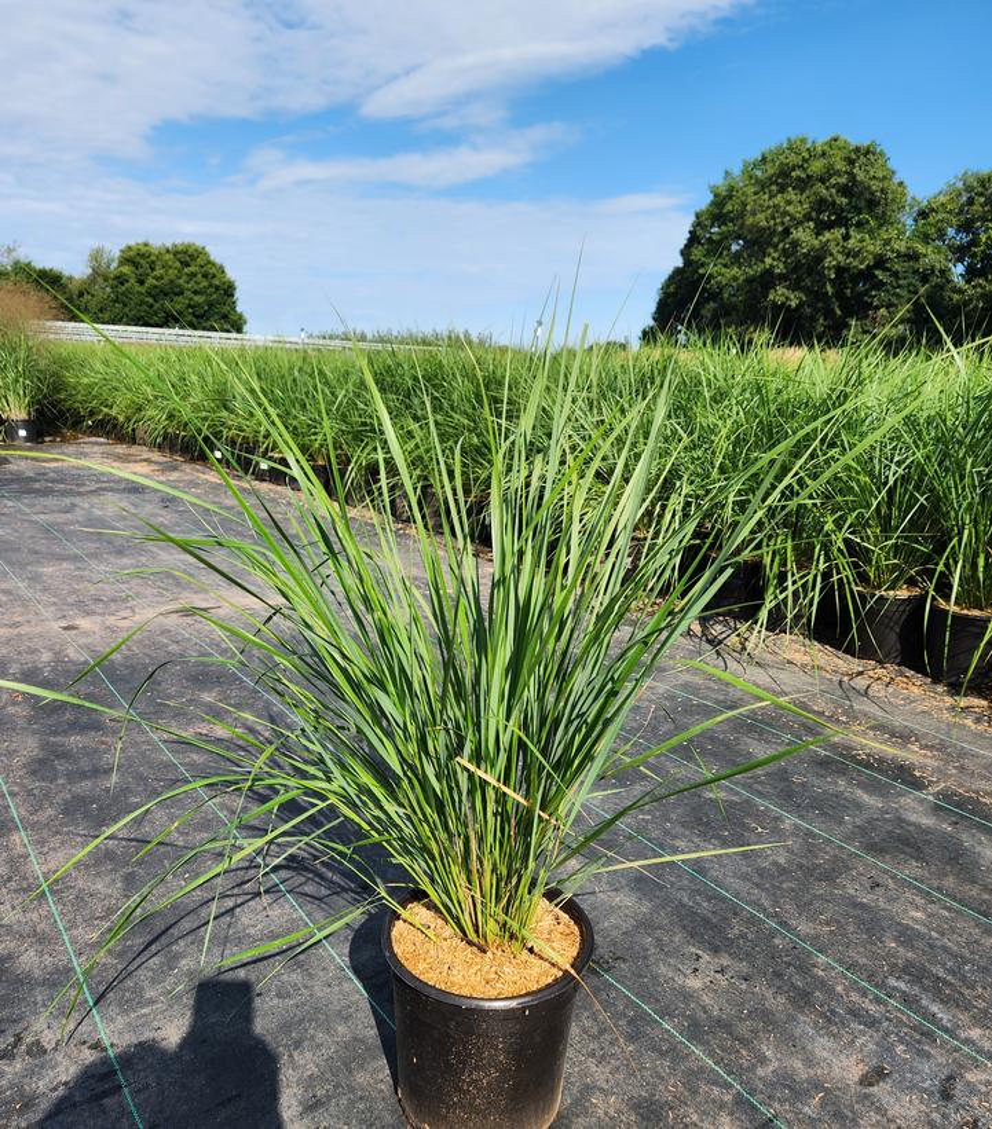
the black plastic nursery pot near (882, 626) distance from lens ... 3.1 metres
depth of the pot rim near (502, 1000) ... 1.5 metres
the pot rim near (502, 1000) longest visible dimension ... 0.3 metres
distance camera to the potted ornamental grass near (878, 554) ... 3.1 metres
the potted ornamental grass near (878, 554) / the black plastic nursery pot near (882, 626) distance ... 0.2 metres
